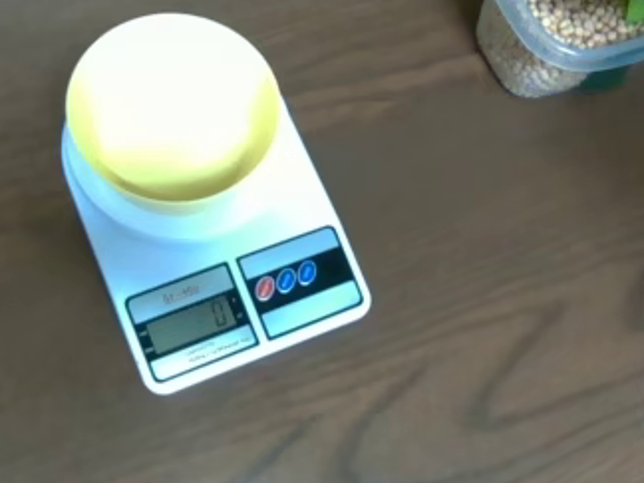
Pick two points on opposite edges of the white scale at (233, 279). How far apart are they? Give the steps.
Actual size ≈ 14.9 cm
Edges: (100, 268), (319, 183)
Size in the image = √((319 - 100)² + (268 - 183)²) = 235 px
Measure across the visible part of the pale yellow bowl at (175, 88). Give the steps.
Actual size ≈ 11.1 cm
Edges: (103, 36), (243, 177)
Size in the image = √((243 - 103)² + (177 - 36)²) = 199 px
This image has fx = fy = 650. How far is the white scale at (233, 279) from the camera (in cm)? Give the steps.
Distance from the camera = focal length × actual size / size in the image = 650 × 14.9 / 235 = 41.2 cm
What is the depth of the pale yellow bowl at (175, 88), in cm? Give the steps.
Distance from the camera = focal length × actual size / size in the image = 650 × 11.1 / 199 = 36.3 cm
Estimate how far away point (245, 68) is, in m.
0.373
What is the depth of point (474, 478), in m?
0.403
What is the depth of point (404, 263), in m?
0.436
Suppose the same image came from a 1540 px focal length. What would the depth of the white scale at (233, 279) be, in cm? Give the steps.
Distance from the camera = focal length × actual size / size in the image = 1540 × 14.9 / 235 = 97.6 cm
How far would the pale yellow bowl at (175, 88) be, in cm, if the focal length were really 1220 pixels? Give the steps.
Distance from the camera = focal length × actual size / size in the image = 1220 × 11.1 / 199 = 68.1 cm
